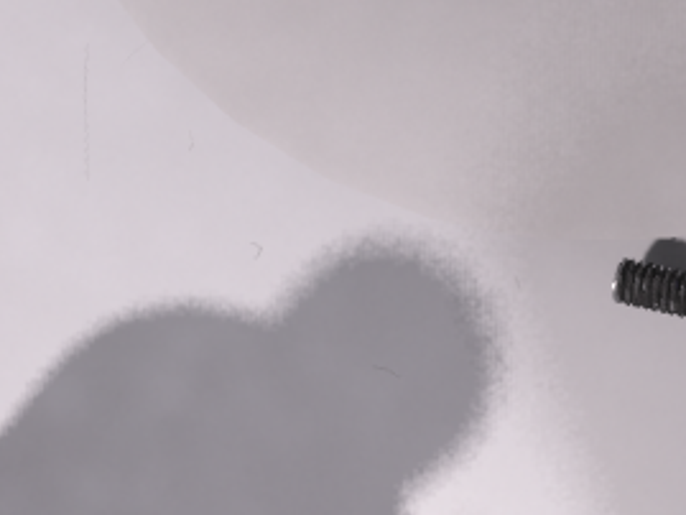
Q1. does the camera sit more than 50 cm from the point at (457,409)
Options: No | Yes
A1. No

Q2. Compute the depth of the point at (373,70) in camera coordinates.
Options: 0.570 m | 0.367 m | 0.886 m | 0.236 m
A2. 0.236 m

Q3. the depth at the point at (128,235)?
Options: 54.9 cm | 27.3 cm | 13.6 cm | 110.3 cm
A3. 27.3 cm

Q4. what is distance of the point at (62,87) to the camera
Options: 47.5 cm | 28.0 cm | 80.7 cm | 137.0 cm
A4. 28.0 cm

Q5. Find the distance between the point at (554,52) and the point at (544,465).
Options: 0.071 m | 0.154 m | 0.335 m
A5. 0.071 m

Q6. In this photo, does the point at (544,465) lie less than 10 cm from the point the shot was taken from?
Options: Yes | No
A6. No

